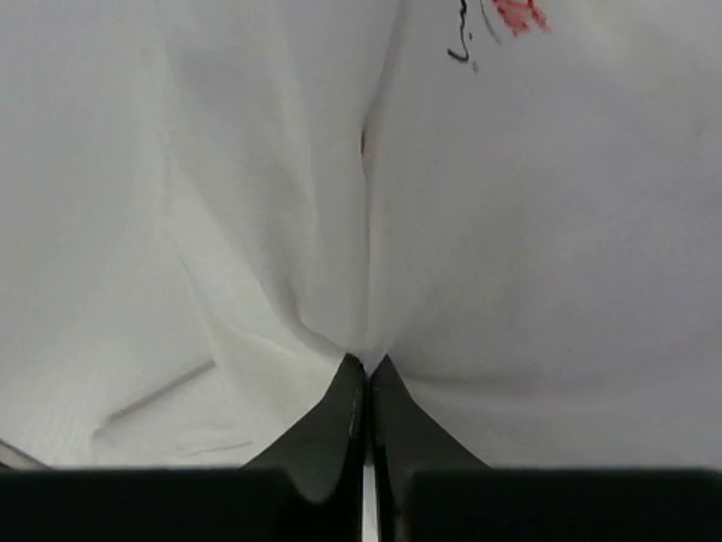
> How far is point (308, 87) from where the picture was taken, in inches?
I'd estimate 7.8 inches.
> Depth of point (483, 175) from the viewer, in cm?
Its depth is about 21.0 centimetres.
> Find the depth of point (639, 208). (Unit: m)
0.211 metres from the camera.
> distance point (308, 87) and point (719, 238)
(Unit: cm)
Looks like 15.8 centimetres.
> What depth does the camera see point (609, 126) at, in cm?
The camera is 20.6 centimetres from point (609, 126).
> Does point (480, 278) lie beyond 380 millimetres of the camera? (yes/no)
No.
